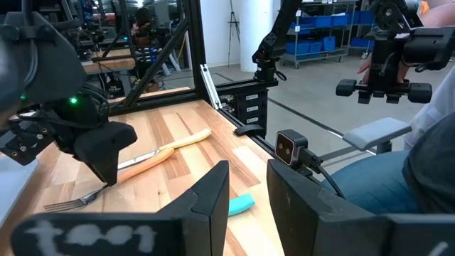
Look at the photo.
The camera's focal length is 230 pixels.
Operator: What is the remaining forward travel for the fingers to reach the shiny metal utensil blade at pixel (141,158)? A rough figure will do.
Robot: Around 0.29 meters.
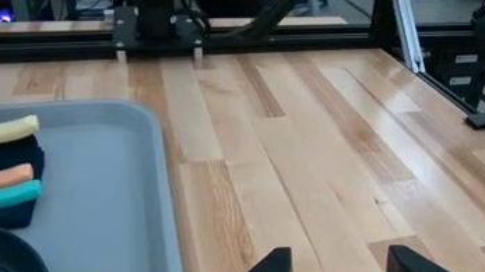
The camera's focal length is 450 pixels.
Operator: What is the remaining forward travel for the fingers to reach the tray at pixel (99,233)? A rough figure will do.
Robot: Around 0.22 meters.
